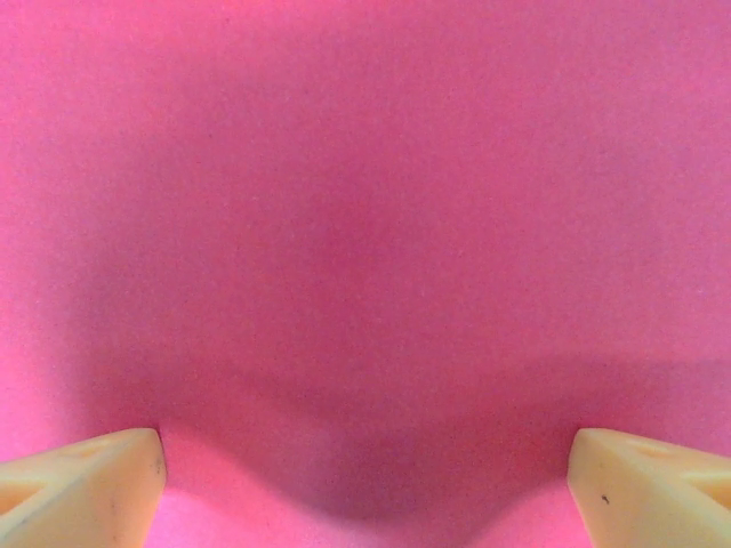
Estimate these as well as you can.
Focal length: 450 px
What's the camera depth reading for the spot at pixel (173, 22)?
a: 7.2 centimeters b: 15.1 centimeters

a

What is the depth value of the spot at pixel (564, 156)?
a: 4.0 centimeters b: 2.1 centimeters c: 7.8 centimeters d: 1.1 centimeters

c

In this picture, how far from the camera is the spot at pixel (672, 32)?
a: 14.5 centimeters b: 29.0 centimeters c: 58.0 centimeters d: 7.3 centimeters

d

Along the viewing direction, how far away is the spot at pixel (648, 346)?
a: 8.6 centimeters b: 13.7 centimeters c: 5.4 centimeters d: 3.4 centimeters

a

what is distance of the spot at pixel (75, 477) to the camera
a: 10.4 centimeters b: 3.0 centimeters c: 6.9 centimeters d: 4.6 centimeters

c

